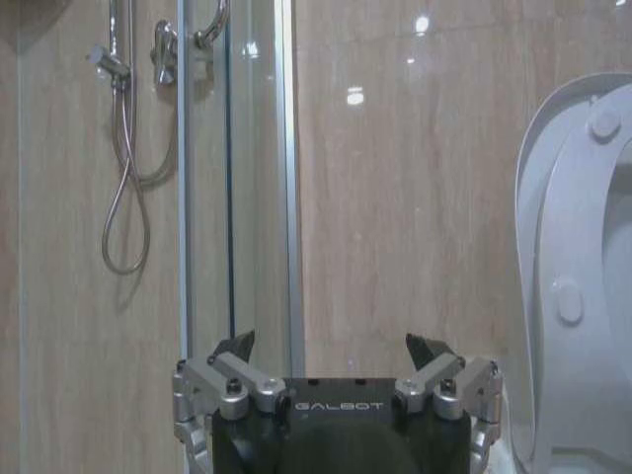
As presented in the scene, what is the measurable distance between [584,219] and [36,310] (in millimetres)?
1320

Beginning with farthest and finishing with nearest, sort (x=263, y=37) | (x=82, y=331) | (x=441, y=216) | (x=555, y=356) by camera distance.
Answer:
(x=82, y=331), (x=441, y=216), (x=263, y=37), (x=555, y=356)

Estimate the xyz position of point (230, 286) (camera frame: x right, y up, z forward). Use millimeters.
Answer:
(-128, -47, 475)

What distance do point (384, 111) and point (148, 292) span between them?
75.3 centimetres

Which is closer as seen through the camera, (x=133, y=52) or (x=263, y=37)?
(x=263, y=37)

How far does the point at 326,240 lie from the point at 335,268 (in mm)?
63

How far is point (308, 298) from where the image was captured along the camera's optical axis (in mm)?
888

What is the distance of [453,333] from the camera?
80.4 centimetres

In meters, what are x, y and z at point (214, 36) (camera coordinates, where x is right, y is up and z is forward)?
(-0.145, 0.222, 0.453)

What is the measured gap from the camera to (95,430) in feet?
3.02

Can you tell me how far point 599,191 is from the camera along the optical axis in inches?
17.02

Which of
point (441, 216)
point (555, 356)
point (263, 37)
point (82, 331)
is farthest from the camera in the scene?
point (82, 331)

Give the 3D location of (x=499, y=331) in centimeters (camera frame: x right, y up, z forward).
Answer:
(45.0, -16.1, 78.5)

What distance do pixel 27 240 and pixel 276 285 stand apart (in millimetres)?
797

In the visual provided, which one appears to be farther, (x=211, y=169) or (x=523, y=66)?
(x=523, y=66)

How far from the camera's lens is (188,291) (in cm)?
41.4

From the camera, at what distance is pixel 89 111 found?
3.085 ft

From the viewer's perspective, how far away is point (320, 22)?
86.6cm

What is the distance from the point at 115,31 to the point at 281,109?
0.49 metres

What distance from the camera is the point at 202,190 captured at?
466 mm

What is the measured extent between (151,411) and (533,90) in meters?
1.20

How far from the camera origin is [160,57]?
78.5 cm
